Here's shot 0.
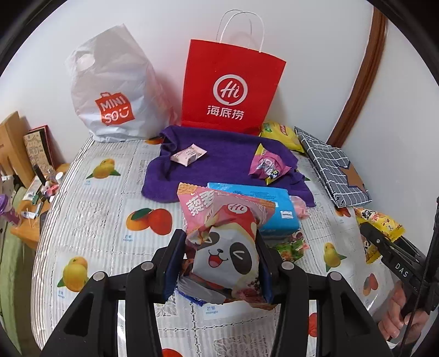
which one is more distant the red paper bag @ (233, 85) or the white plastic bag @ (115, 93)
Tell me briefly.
I'd go with the red paper bag.
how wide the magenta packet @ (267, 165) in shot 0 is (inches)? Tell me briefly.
I'd put it at 3.0 in.
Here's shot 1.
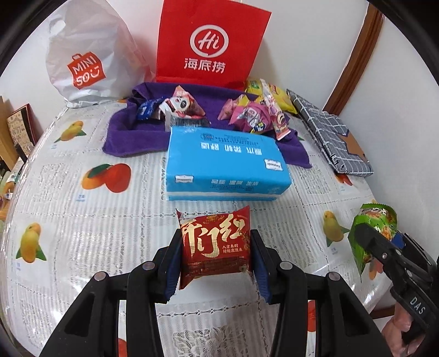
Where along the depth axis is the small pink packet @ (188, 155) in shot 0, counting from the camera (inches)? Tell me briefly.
The small pink packet @ (188, 155) in shot 0 sits about 14.4 in away.
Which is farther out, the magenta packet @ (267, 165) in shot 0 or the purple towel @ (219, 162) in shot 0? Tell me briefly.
The purple towel is deeper.
